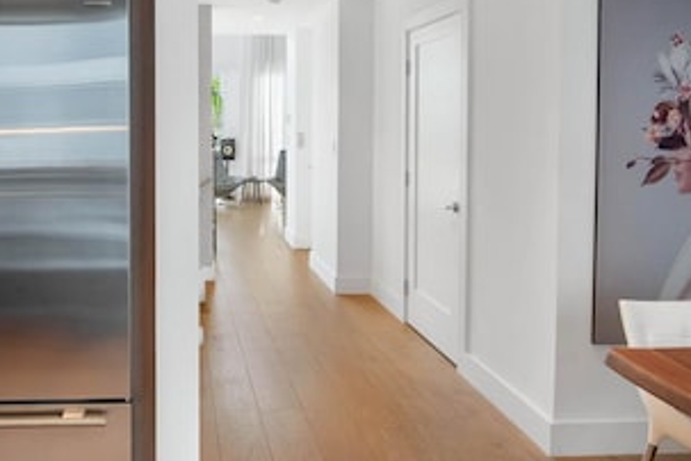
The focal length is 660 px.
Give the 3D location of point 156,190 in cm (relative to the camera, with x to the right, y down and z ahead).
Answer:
(-58, -12, 196)

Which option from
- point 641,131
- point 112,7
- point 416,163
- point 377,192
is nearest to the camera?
point 112,7

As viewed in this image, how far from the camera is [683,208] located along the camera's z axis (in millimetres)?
3350

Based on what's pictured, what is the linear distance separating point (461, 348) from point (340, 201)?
1.90 m

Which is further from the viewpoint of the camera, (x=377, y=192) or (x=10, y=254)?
(x=377, y=192)

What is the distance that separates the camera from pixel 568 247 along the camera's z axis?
326 cm

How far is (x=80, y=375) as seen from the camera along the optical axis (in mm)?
1986

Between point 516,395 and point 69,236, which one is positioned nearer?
point 69,236

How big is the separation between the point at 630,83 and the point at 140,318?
238cm

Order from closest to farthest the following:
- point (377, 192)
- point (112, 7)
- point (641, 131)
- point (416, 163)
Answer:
point (112, 7) < point (641, 131) < point (416, 163) < point (377, 192)

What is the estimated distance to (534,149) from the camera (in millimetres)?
3352

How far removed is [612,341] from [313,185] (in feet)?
13.1

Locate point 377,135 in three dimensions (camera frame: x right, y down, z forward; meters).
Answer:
(0.23, -0.80, 5.57)

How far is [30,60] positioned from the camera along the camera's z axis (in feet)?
5.81

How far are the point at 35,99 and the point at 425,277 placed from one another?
336 cm

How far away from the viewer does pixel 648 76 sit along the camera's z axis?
10.5ft

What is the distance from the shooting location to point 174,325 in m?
2.00

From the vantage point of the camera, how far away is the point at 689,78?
10.7 ft

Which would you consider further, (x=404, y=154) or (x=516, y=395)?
(x=404, y=154)

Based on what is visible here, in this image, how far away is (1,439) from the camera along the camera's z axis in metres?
1.97

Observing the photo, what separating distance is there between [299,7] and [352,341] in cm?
311

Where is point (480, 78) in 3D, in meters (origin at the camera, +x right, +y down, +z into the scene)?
(0.71, -0.85, 3.81)

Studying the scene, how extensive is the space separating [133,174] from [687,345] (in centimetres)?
205
